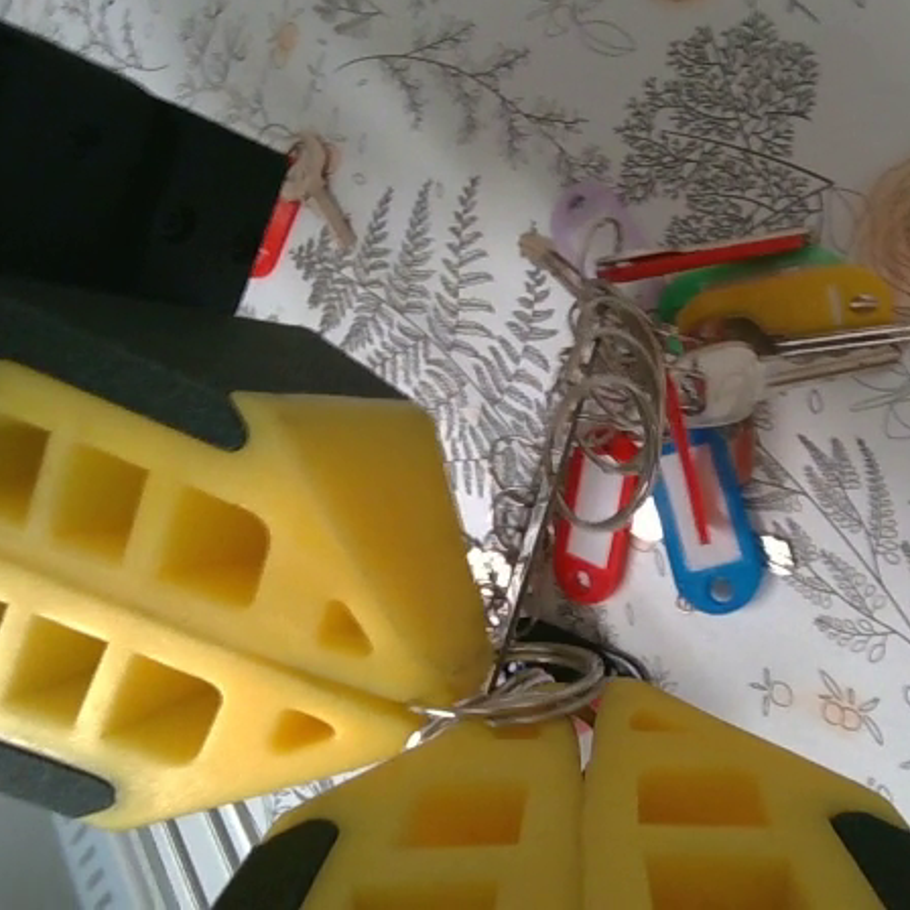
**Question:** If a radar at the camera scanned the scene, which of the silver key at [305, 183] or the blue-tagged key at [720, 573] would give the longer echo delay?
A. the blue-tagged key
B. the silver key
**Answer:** B

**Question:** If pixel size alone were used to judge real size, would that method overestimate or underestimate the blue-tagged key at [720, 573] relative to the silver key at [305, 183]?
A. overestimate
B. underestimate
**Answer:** A

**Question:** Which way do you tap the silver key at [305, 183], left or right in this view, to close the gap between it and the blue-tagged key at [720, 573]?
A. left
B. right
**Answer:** B

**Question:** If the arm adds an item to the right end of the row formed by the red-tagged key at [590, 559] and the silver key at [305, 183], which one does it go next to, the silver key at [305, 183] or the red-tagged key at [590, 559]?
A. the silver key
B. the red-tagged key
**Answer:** B

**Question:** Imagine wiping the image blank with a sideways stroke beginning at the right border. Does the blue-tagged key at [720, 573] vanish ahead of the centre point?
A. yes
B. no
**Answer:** A

